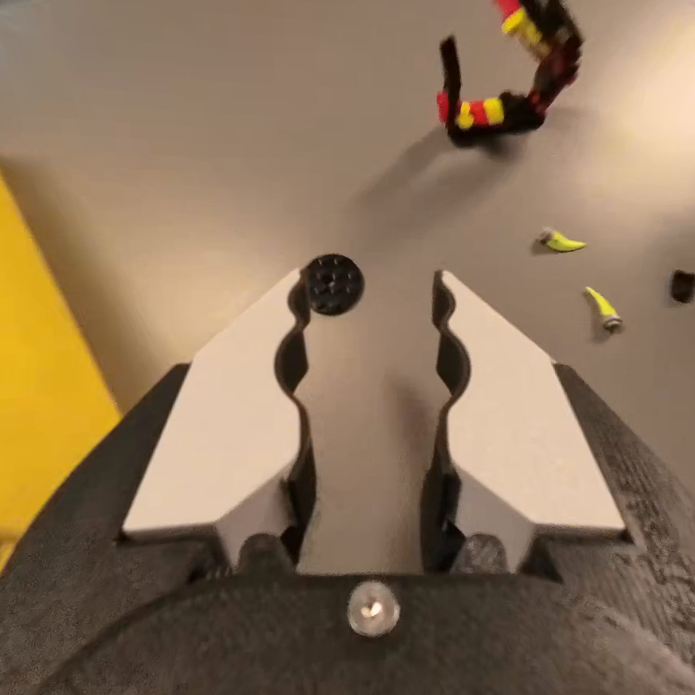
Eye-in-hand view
Tell me if point [564, 411] is nearer to the camera than 1 inch.

no

Tell me if point [30, 71] is nearer to the camera than 20 inches.

yes

Tell me if point [569, 169] is nearer to the camera than 4 inches.

no

Tell me if point [345, 99] is nearer to the camera than 14 inches.

yes

